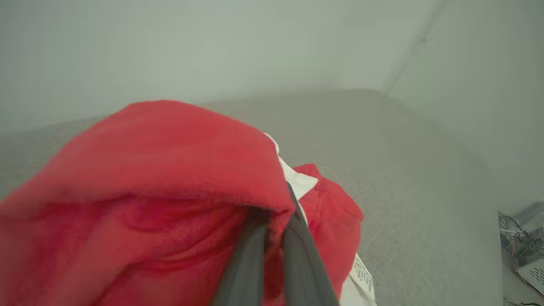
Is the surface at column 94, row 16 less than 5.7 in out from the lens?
no
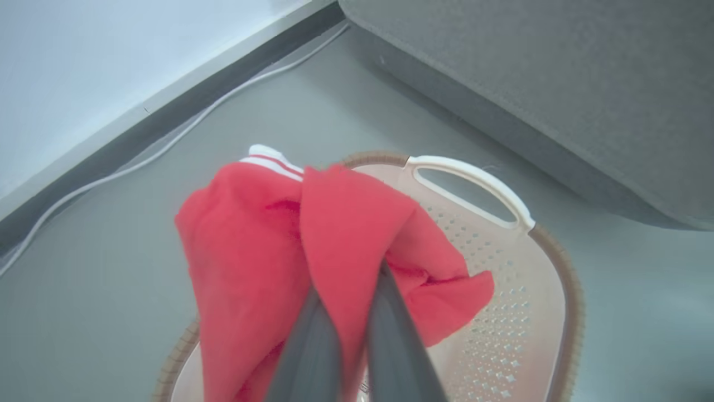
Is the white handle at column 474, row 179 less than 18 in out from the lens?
yes
